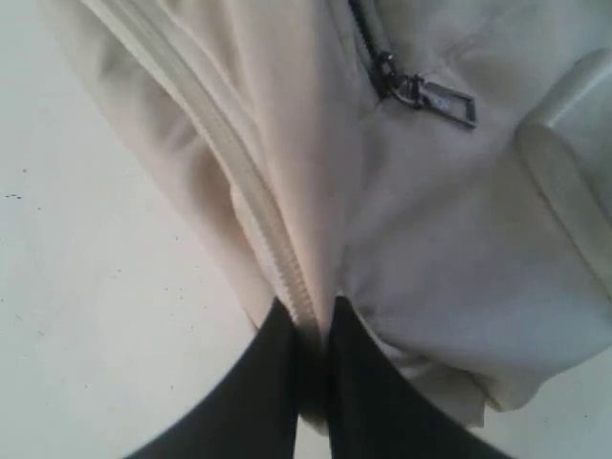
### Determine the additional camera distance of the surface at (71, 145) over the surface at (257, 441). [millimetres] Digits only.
215

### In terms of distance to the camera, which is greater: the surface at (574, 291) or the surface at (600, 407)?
surface at (600, 407)

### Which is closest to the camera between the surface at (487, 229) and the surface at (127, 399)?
surface at (487, 229)

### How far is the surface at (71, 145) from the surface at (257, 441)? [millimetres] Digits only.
260

